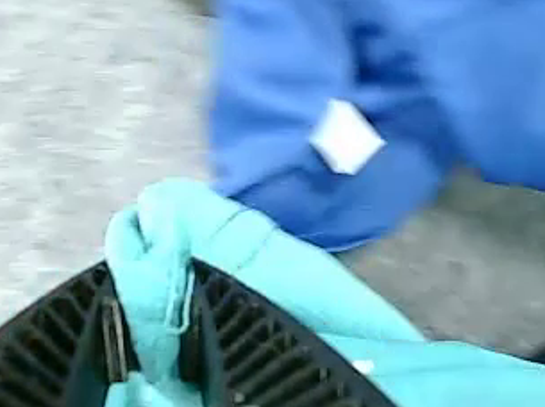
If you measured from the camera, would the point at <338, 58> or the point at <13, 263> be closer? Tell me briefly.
The point at <338, 58> is the nearer one.
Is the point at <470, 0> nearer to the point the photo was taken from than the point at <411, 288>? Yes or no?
Yes
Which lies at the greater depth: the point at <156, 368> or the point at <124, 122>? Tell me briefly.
The point at <124, 122>, it's more distant.
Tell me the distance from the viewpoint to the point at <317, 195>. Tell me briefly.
Roughly 21.8 centimetres.
